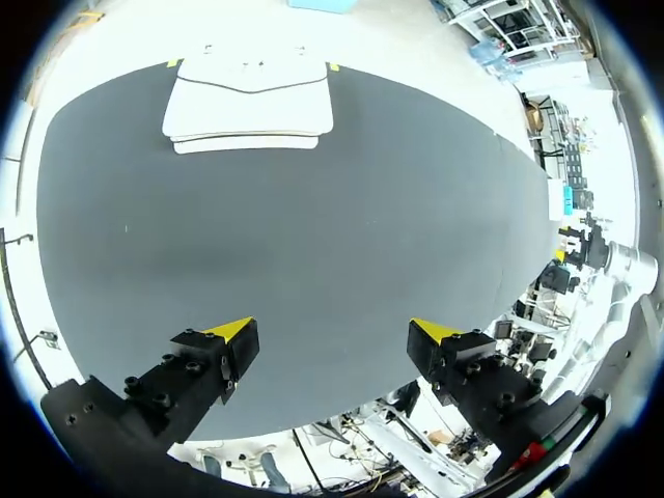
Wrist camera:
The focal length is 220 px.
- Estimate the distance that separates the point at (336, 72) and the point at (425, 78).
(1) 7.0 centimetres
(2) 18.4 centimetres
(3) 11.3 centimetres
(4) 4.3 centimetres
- 2
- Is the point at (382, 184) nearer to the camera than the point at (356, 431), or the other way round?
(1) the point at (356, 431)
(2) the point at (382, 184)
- 2
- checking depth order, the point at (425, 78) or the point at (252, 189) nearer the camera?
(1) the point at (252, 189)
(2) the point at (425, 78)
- 1
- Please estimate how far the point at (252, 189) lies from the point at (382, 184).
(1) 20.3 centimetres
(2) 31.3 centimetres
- 1
